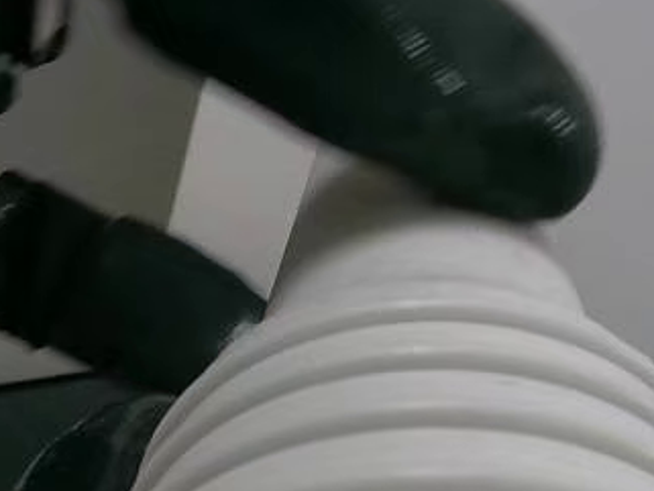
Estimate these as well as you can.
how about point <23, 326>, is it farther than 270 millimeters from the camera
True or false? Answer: False
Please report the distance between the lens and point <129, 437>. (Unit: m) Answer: The depth is 0.075 meters.
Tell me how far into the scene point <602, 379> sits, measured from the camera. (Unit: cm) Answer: It's roughly 5.7 centimeters from the lens.
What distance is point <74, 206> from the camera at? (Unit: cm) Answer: It's roughly 12.7 centimeters from the lens.
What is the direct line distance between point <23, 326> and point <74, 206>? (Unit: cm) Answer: Best guess: 2.1 centimeters.
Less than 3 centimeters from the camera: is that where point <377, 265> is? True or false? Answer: False
